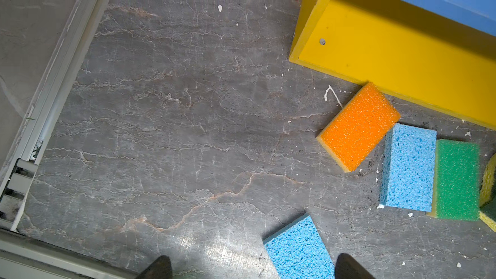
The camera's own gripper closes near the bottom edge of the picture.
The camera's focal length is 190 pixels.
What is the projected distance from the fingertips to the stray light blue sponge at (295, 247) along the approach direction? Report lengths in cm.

12.3 centimeters

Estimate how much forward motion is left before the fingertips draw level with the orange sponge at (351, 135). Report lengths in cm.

20.1 centimeters

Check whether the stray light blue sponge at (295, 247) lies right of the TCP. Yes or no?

Yes

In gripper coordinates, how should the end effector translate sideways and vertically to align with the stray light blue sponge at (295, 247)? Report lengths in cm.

5.9 centimeters to the right, 13.1 centimeters down

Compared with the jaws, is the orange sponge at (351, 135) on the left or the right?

Right

